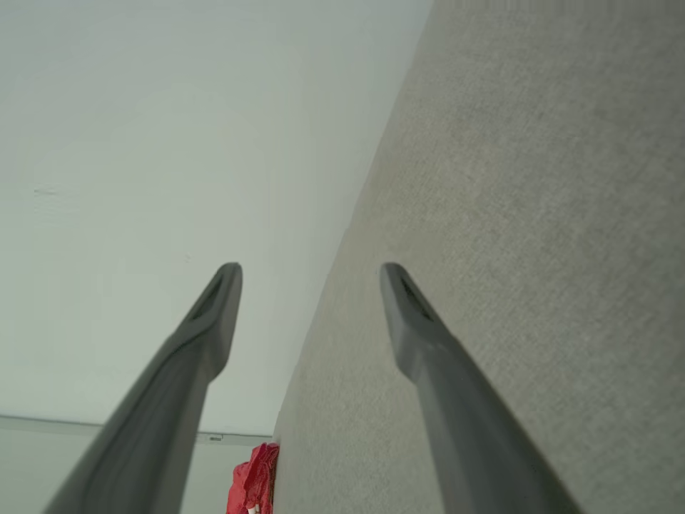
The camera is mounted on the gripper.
From where the picture was taken, the spot at pixel (36, 437) is about thirty-two inches away.
In this image, the depth of the spot at pixel (143, 76) is roughly nineteen inches.
Relative to the camera, the garment at (255, 479) sits at a depth of twenty-two inches.
The garment at (255, 479) lies at a distance from the spot at pixel (36, 437) of about twenty-eight inches.
In camera coordinates, the spot at pixel (125, 230) has a depth of twenty-four inches.
